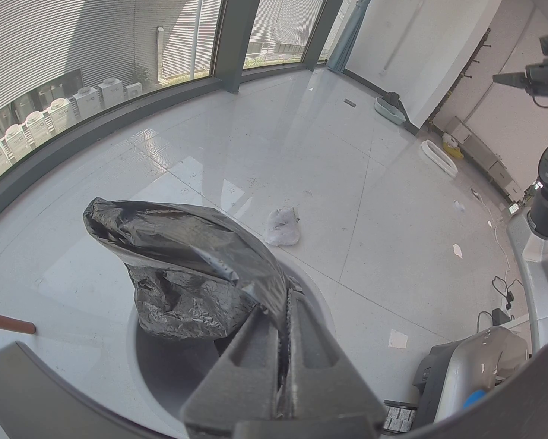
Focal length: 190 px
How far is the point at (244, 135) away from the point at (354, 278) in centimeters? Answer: My estimate is 66.7 centimeters.
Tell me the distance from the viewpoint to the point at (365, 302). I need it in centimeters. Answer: It's about 50.8 centimeters away.
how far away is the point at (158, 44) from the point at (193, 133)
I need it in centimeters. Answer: It's about 42.7 centimeters.
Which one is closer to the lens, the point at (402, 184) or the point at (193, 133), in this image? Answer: It's the point at (193, 133).
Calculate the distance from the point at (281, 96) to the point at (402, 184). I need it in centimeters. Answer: ~92.6 centimeters
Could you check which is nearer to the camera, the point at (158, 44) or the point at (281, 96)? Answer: The point at (158, 44) is nearer the lens.
